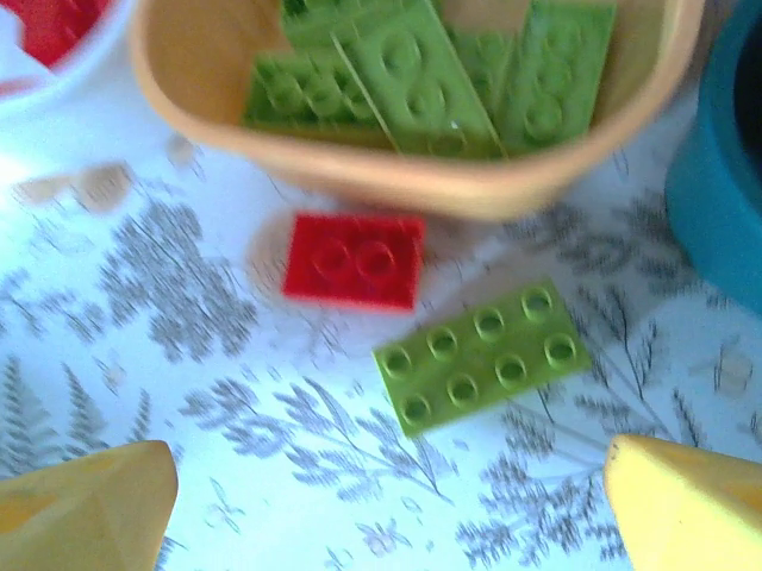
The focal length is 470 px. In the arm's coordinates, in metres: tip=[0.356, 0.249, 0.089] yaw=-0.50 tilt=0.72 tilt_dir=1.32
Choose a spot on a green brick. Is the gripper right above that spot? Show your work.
Green brick: at (482, 355)
Spot straight below the gripper: (434, 436)
Gap right in the picture ≈ 0.019 m
Gap up in the picture ≈ 0.026 m
Picture right, in the arm's axes = (cos(yaw), sin(yaw)) = (cos(-0.50), sin(-0.50)) = (0.878, -0.479)
Picture up, in the arm's axes = (-sin(yaw), cos(yaw)) = (0.479, 0.878)
Move = gap right × picture right + gap up × picture up = 0.019 × (0.878, -0.479) + 0.026 × (0.479, 0.878) = (0.029, 0.014) m
New position = tip + move = (0.356, 0.249) + (0.029, 0.014) = (0.385, 0.263) m
Distance to move = √(0.029² + 0.014²) = 0.032 m
Lined up (within 0.02 m)? 0.032 ≥ 0.02, so no
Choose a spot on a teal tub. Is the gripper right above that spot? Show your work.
Teal tub: at (720, 202)
Spot straight below the gripper: (434, 436)
Gap right in the picture ≈ 0.078 m
Gap up in the picture ≈ 0.056 m
Picture right, in the arm's axes = (cos(yaw), sin(yaw)) = (cos(-0.50), sin(-0.50)) = (0.878, -0.479)
Picture up, in the arm's axes = (-sin(yaw), cos(yaw)) = (0.479, 0.878)
Move = gap right × picture right + gap up × picture up = 0.078 × (0.878, -0.479) + 0.056 × (0.479, 0.878) = (0.095, 0.012) m
New position = tip + move = (0.356, 0.249) + (0.095, 0.012) = (0.451, 0.261) m
Distance to move = √(0.095² + 0.012²) = 0.096 m
Lined up (within 0.02 m)? 0.096 ≥ 0.02, so no
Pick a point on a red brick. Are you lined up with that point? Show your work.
Red brick: at (354, 259)
Spot straight below the gripper: (434, 436)
Gap right in the picture ≈ -0.023 m
Gap up in the picture ≈ 0.060 m
Picture right, in the arm's axes = (cos(yaw), sin(yaw)) = (cos(-0.50), sin(-0.50)) = (0.878, -0.479)
Picture up, in the arm's axes = (-sin(yaw), cos(yaw)) = (0.479, 0.878)
Move = gap right × picture right + gap up × picture up = -0.023 × (0.878, -0.479) + 0.060 × (0.479, 0.878) = (0.009, 0.064) m
New position = tip + move = (0.356, 0.249) + (0.009, 0.064) = (0.365, 0.313) m
Distance to move = √(0.009² + 0.064²) = 0.065 m
Lined up (within 0.02 m)? 0.065 ≥ 0.02, so no
